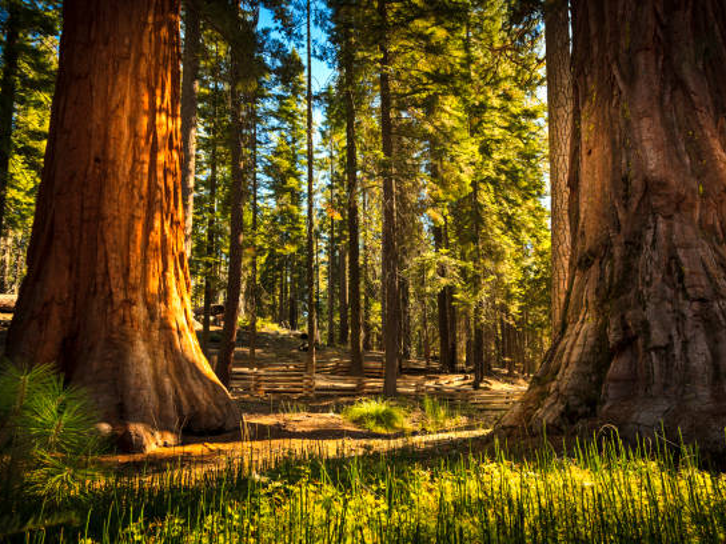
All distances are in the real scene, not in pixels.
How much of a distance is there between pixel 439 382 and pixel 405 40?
12628 mm

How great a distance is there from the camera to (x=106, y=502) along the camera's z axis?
2.42 metres

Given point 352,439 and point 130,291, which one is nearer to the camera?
point 130,291

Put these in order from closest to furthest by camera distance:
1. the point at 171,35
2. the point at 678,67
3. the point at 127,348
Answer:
the point at 678,67 → the point at 127,348 → the point at 171,35

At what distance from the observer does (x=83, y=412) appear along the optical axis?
2.53m

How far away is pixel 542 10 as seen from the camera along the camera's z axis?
6.63 metres

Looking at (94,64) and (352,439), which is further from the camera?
(352,439)

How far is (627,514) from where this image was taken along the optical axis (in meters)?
1.86

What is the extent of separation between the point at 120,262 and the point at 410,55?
11.1 meters

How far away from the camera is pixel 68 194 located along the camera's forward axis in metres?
5.14

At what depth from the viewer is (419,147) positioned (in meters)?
14.4

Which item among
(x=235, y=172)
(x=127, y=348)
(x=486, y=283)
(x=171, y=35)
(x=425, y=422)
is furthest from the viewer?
(x=486, y=283)

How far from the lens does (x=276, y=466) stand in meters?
3.44

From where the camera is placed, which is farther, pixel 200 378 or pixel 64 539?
pixel 200 378

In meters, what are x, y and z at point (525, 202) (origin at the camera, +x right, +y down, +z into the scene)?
(7.54, -3.25, 19.21)

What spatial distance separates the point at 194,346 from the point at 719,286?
586 cm

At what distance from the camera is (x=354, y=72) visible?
11.9 metres

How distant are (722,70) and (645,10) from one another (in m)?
1.00

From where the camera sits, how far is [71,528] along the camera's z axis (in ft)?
6.53

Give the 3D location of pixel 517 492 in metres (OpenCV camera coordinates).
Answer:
(0.80, 1.14, 2.15)

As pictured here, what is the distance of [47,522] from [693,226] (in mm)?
4893

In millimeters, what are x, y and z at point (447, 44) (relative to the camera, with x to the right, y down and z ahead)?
(2584, -6897, 12641)

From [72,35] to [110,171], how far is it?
188cm
